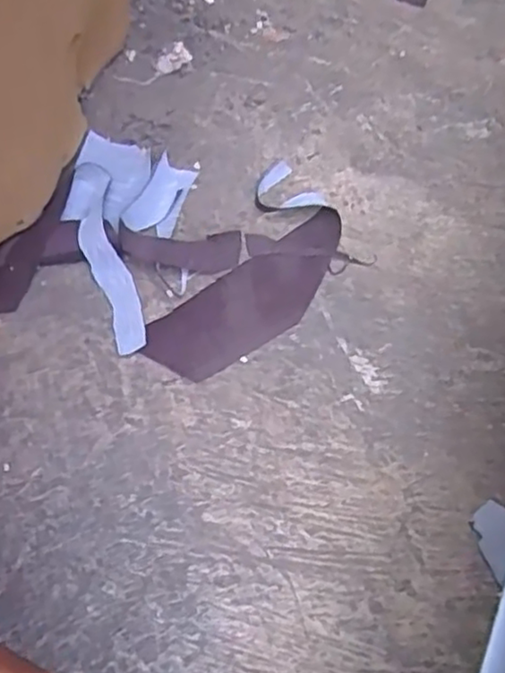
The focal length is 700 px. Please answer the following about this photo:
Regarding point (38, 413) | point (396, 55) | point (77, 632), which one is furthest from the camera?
point (396, 55)

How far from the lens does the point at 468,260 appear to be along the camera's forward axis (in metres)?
0.644

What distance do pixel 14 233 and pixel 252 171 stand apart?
0.229 metres

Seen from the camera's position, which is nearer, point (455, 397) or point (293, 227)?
point (455, 397)

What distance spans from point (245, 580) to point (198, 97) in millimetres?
468

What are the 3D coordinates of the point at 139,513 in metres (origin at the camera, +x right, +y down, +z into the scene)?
(-0.085, 0.133, 0.521)

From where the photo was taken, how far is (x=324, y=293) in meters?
0.614

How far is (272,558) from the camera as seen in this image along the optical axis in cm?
51.4

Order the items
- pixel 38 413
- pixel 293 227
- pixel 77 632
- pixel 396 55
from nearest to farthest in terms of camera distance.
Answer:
1. pixel 77 632
2. pixel 38 413
3. pixel 293 227
4. pixel 396 55

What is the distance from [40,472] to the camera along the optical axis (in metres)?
0.527

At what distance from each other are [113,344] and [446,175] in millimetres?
363

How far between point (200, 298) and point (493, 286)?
265mm

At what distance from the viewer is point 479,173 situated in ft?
2.258

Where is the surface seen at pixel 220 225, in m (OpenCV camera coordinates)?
(-0.029, -0.102, 0.639)

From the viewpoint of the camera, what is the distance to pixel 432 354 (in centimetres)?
59.6

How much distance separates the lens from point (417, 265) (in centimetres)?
63.8

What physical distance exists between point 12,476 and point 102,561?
0.311ft

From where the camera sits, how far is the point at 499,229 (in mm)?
663

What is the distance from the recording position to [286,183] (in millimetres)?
668

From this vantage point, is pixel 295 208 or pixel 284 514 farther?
pixel 295 208

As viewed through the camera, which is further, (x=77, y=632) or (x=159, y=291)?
(x=159, y=291)

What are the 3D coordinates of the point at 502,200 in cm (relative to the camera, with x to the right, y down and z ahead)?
(24.2, -13.2, 67.6)

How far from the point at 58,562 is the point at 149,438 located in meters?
0.112
